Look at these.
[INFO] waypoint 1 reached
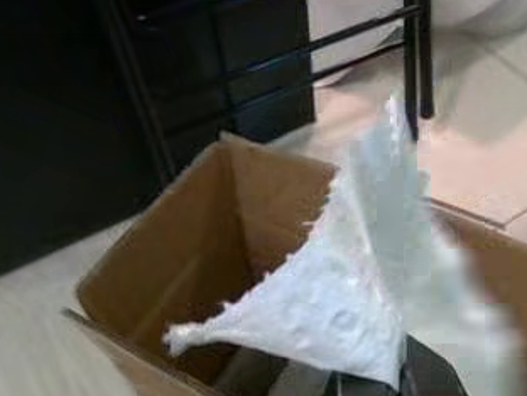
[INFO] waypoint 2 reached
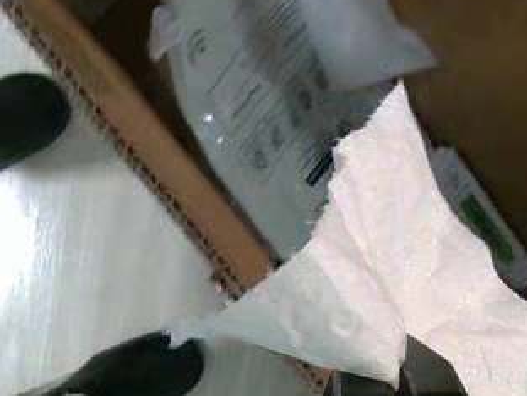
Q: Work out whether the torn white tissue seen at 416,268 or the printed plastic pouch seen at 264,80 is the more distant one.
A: printed plastic pouch
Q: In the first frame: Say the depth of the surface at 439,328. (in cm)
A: 11.6
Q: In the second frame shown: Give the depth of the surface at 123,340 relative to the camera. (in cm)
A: 63.0
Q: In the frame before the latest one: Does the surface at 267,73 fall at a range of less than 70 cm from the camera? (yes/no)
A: no
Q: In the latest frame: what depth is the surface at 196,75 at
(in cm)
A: 43.4
